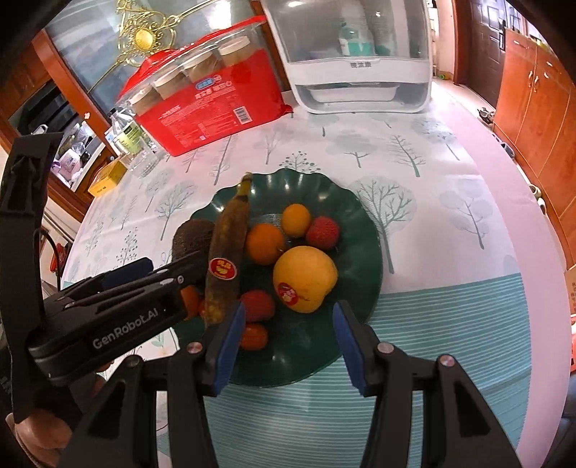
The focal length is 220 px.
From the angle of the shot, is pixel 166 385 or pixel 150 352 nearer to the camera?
pixel 166 385

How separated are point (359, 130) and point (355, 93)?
0.260 ft

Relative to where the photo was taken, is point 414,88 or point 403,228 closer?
point 403,228

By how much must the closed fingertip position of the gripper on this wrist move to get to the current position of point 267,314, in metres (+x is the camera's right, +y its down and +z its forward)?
(-0.020, 0.022, 0.057)

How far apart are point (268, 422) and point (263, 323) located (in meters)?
0.103

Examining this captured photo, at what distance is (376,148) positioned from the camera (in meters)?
0.278

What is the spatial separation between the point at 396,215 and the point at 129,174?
69.2 centimetres

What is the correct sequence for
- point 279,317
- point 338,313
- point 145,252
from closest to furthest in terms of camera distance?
1. point 338,313
2. point 279,317
3. point 145,252

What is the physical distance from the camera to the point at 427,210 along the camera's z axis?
0.703 ft

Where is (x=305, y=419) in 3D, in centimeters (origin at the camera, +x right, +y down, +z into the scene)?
(1.5, 15.6, 15.4)

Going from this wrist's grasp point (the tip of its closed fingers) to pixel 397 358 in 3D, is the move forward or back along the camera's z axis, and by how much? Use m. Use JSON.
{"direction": "back", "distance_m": 0.061}

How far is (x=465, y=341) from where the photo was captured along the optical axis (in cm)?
14.3

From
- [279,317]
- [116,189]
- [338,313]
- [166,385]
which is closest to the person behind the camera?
[166,385]

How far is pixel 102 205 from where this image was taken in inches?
19.18

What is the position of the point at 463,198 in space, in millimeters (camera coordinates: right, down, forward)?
(218, -61, 206)

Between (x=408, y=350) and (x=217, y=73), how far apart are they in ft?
1.502

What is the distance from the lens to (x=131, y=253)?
0.324m

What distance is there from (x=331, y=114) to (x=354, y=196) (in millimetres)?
235

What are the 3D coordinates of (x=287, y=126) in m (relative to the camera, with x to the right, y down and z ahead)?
(-0.003, -0.223, 0.362)

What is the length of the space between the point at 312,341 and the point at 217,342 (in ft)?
0.365

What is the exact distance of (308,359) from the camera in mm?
162

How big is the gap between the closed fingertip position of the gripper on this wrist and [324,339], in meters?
0.062

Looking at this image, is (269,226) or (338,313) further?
(269,226)

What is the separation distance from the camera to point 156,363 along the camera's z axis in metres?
0.069

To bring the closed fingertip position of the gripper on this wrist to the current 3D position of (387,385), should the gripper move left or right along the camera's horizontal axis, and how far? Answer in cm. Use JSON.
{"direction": "right", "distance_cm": 3.1}

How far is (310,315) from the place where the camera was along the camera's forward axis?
0.188 meters

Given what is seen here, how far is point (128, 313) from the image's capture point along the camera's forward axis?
0.246 feet
